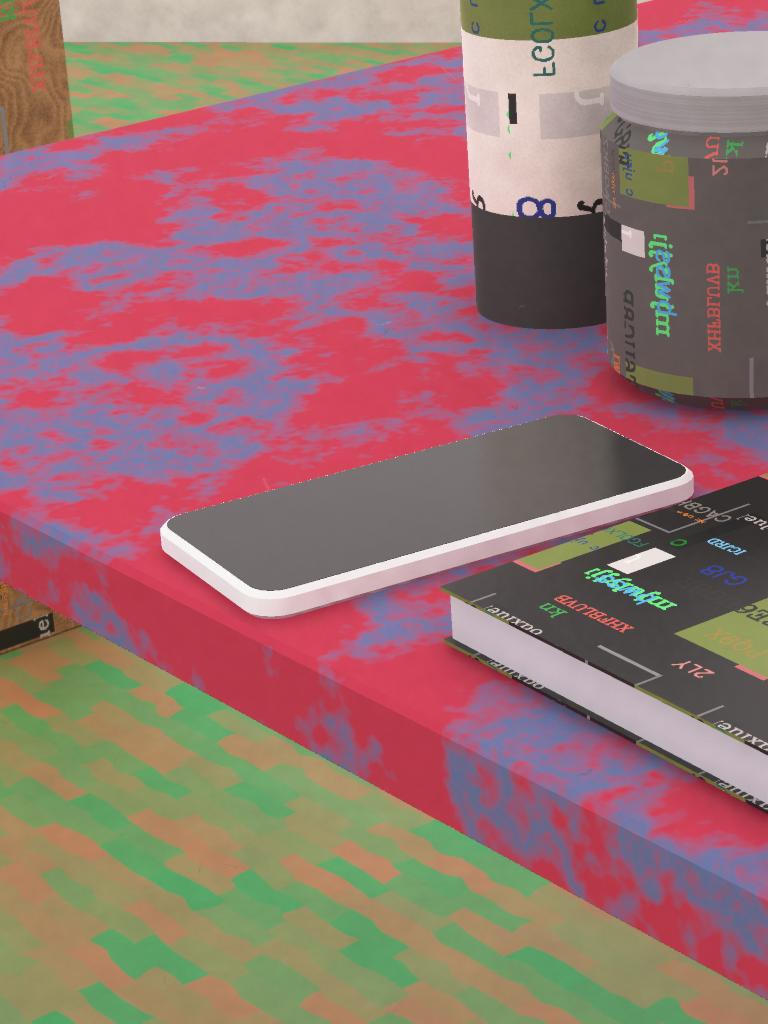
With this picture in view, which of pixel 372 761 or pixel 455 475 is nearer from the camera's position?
pixel 372 761

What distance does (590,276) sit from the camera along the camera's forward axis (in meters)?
0.911

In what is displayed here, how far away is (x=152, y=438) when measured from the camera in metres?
0.842

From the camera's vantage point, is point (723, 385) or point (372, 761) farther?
point (723, 385)

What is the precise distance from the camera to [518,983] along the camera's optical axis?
179.4 cm

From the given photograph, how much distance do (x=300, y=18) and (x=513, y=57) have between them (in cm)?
380.4

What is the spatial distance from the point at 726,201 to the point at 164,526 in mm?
197

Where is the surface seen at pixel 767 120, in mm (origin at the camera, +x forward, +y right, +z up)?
(789, 114, 116)

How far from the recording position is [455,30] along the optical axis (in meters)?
4.544

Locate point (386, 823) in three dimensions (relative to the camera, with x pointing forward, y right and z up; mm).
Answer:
(2013, 2, -236)

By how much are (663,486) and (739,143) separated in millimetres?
112

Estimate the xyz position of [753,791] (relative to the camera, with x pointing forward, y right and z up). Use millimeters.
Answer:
(594, 83, -63)

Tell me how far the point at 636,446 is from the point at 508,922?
1.127 m

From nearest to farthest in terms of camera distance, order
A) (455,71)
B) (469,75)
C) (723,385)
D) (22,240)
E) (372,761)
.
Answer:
1. (372,761)
2. (723,385)
3. (469,75)
4. (22,240)
5. (455,71)

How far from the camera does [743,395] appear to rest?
0.819 meters

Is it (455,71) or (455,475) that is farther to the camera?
(455,71)

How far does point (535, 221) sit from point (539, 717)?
0.300 metres

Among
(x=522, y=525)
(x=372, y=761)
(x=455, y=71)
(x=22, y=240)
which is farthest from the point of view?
(x=455, y=71)

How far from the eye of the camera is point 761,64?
814 millimetres

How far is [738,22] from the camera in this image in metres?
1.355

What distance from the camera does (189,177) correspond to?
1139mm

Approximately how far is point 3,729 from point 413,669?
5.156 ft

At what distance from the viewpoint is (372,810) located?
2033 mm
